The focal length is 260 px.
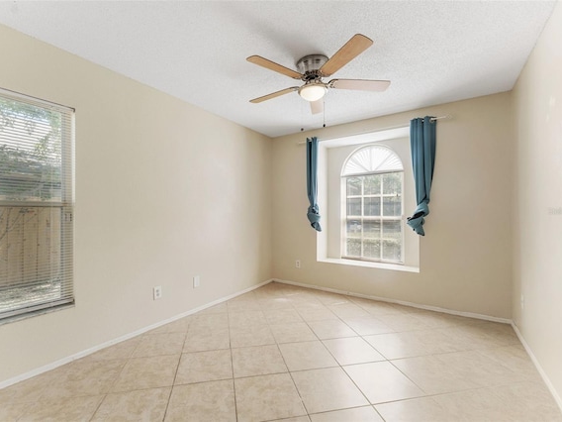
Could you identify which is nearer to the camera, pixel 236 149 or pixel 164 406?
pixel 164 406

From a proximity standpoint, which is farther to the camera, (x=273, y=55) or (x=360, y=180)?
(x=360, y=180)

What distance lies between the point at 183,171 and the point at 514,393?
348 centimetres

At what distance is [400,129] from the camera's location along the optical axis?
3.71 metres

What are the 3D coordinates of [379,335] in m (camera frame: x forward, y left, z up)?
(2.73, -0.98, -1.25)

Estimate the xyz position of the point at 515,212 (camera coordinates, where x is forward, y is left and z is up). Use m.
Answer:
(2.86, -2.40, -0.01)

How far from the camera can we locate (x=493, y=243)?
3125mm

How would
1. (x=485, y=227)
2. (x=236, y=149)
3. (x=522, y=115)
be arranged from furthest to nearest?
(x=236, y=149) > (x=485, y=227) > (x=522, y=115)

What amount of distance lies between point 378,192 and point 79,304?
400 centimetres

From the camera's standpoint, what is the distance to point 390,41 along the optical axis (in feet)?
7.00

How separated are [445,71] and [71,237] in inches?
146

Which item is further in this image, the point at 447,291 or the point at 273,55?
the point at 447,291

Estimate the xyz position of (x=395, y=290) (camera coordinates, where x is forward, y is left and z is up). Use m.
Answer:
(3.70, -1.54, -1.08)

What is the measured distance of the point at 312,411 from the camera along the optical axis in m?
1.65

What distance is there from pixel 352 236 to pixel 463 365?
2433 millimetres

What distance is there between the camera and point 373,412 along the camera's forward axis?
167 centimetres

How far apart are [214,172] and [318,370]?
2.62 meters

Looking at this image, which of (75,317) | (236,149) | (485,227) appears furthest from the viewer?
(236,149)

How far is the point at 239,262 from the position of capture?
403cm

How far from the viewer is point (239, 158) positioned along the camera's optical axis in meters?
4.06

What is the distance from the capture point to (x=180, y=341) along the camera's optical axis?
2.52m

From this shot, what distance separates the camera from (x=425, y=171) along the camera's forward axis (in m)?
3.43

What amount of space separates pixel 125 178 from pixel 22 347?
154cm
